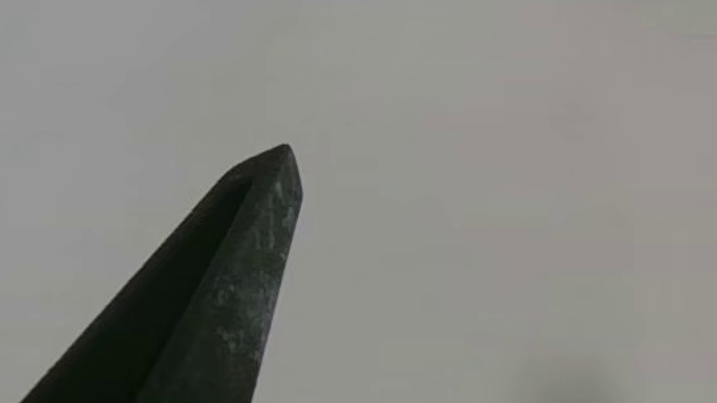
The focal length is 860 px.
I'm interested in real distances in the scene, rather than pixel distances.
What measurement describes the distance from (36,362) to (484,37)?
17.5cm

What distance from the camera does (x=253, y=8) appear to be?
1.079ft

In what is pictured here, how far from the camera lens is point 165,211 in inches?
10.07

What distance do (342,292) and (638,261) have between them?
80 millimetres

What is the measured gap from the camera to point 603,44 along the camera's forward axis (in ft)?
0.98

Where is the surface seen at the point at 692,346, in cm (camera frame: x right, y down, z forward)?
(8.3, 3.7, 20.3)

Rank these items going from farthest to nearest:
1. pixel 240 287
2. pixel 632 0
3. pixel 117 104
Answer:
pixel 632 0
pixel 117 104
pixel 240 287

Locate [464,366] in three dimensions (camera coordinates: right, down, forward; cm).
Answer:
(2.6, 4.0, 20.8)

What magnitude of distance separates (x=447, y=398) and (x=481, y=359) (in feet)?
0.04

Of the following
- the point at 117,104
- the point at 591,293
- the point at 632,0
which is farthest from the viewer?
the point at 632,0

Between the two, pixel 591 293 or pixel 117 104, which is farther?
pixel 117 104

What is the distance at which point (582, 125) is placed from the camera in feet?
0.88

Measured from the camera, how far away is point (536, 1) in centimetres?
32.0

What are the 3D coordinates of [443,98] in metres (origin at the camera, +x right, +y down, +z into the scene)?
(0.028, -0.034, 0.282)

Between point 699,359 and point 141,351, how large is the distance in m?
0.15

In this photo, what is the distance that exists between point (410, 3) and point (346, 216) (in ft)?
0.37

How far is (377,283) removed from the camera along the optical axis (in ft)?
0.75

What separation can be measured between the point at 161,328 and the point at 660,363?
5.79 inches

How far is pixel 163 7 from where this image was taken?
33.3 centimetres

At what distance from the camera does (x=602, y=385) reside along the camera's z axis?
0.652 feet

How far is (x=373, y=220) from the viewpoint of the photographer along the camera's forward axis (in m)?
0.24

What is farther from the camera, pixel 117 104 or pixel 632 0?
pixel 632 0
